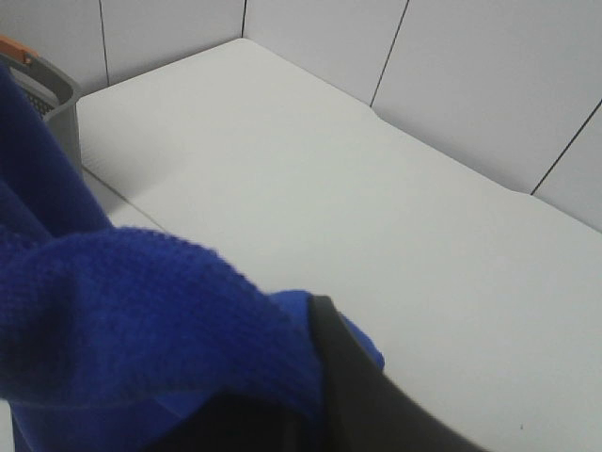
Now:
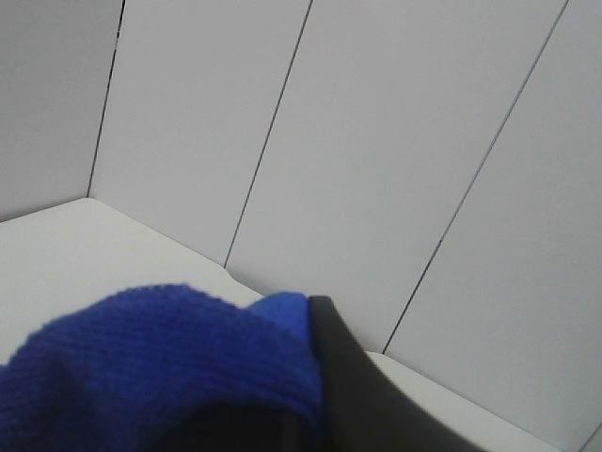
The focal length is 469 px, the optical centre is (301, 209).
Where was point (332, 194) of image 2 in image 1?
[495, 22]
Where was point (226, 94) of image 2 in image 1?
out of view
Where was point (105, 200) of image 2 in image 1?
[258, 39]
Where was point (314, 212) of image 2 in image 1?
[471, 44]
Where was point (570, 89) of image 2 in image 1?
out of view
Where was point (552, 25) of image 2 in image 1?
out of view
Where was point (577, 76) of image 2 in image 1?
out of view
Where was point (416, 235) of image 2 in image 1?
[591, 68]
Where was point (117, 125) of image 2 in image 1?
out of view
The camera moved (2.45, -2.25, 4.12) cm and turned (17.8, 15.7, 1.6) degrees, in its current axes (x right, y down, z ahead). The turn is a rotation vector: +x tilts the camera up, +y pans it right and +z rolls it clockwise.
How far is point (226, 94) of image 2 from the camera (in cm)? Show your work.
In image 1: out of view, so can't triangulate
Estimated depth ≈ 88.6 cm
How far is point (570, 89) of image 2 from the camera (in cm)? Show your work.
In image 1: out of view, so can't triangulate
Estimated depth ≈ 68.6 cm
